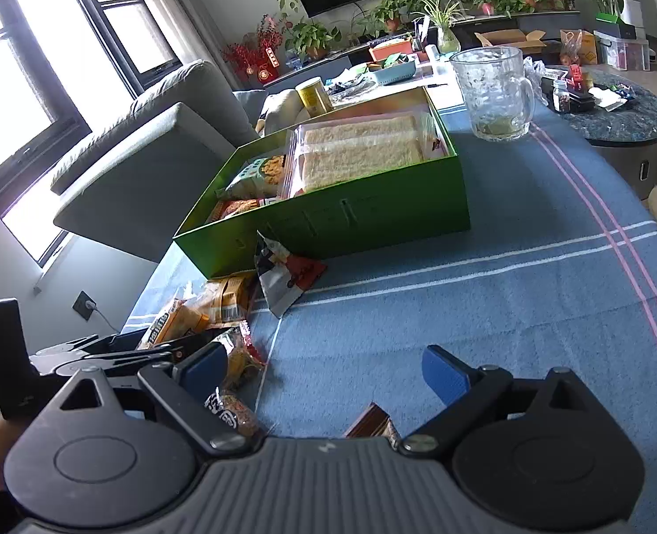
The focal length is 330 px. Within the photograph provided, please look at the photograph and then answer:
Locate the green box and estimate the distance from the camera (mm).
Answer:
[343, 223], 262 mm

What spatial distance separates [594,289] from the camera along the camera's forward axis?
0.530 feet

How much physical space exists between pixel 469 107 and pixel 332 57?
210.8cm

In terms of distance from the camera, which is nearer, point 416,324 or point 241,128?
point 416,324

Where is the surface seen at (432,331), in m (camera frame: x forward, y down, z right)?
(0.199, 0.041, 0.066)

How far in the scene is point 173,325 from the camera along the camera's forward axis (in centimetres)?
25.4

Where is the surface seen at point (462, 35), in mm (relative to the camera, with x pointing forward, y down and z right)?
(1755, -1643, 957)

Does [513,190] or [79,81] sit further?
[79,81]

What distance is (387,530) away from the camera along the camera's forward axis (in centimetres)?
3.5

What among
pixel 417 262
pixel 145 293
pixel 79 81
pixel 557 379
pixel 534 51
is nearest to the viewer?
pixel 557 379

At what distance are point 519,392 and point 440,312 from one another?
0.437ft

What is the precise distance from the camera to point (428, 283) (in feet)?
0.749

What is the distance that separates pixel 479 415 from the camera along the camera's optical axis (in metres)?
0.066

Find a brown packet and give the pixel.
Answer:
(370, 421)

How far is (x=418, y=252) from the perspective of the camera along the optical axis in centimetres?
25.3

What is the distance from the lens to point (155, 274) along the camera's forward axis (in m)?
0.422

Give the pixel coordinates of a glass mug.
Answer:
[493,95]

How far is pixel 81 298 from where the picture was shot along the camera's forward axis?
968 millimetres

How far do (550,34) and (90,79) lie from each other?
120.08 inches

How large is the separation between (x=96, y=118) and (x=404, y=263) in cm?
179.1
